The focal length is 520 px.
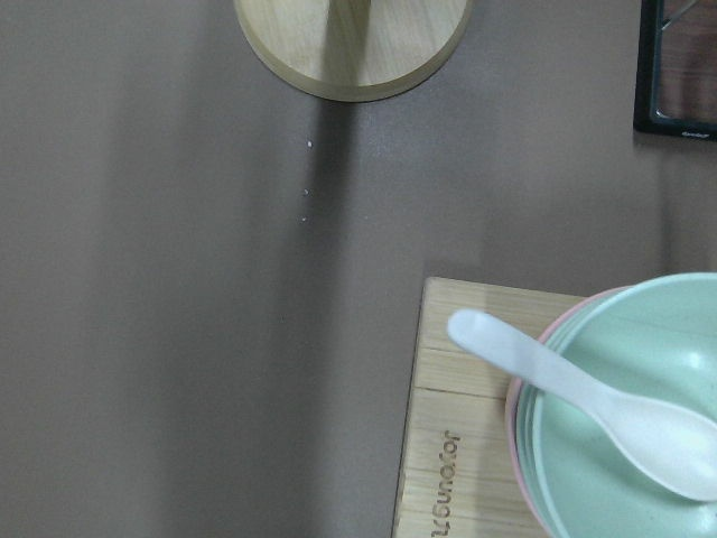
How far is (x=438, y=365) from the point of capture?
11.63 inches

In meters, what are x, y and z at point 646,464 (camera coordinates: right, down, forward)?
(0.125, 0.086, 0.225)

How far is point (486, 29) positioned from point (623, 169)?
12.3 centimetres

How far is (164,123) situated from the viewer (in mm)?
322

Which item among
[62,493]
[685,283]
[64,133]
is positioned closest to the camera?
[685,283]

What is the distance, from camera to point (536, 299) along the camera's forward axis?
297 millimetres

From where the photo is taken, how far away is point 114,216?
0.316 m

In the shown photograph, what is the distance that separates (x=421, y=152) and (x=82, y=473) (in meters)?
0.277

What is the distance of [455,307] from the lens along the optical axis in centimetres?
29.8

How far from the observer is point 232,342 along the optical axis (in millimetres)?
309

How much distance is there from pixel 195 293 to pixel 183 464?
0.100 m

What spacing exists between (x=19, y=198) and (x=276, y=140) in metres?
0.161

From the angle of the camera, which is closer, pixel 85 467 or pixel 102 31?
pixel 85 467

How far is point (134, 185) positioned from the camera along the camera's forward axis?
1.043 ft

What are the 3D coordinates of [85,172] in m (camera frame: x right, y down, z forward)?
(-0.169, -0.059, 0.319)

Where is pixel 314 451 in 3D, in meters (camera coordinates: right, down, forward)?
(-0.027, 0.107, 0.302)

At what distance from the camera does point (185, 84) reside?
325 millimetres

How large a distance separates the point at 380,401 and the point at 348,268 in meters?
0.081

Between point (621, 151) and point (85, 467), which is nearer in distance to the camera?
point (85, 467)

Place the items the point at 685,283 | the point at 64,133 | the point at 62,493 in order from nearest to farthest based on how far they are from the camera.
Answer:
the point at 685,283, the point at 62,493, the point at 64,133

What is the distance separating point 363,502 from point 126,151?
0.836 ft

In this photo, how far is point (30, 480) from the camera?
0.299m
